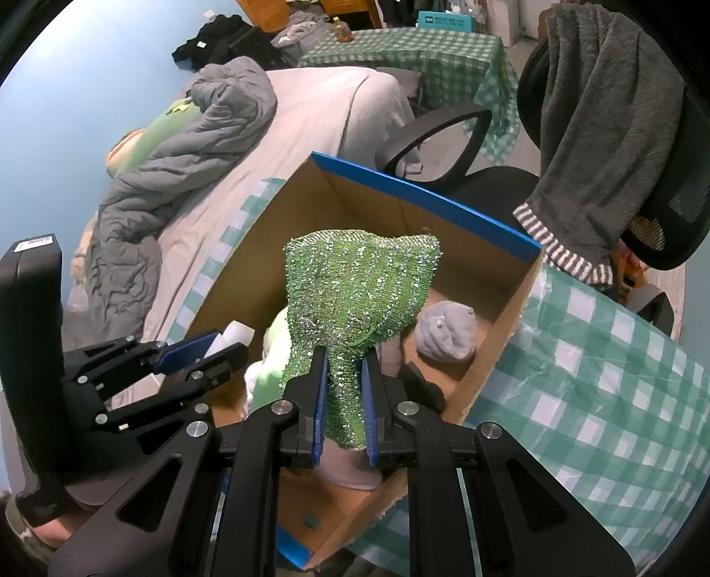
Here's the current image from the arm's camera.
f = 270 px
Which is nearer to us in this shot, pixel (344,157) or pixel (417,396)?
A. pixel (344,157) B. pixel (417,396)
B.
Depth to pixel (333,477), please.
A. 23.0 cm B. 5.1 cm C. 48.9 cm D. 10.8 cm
A.
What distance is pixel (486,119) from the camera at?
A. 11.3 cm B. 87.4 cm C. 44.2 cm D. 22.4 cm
C.
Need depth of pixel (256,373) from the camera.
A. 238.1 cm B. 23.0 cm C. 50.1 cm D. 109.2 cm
B.
